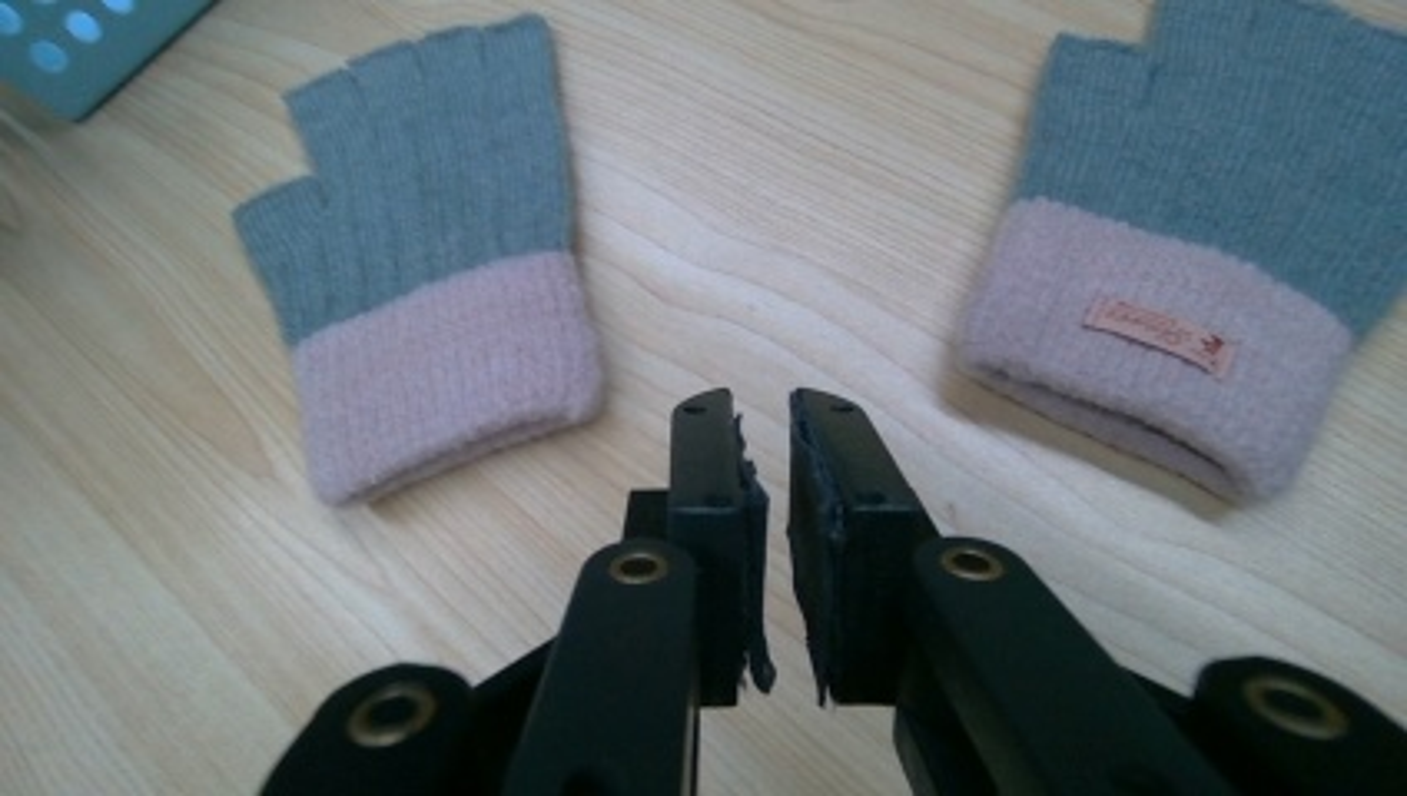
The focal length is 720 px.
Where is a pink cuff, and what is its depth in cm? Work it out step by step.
Location: (456, 373)
Edges: (302, 427), (589, 322)
Span in pixels = √((589 − 302)² + (427 − 322)²) = 306 px
Physical span ≈ 7.9 cm
Distance from the camera = focal length × physical span / span in pixels = 720 × 7.9 / 306 = 18.6 cm
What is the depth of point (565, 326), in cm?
19.5
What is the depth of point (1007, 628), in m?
0.061
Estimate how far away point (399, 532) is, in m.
0.191
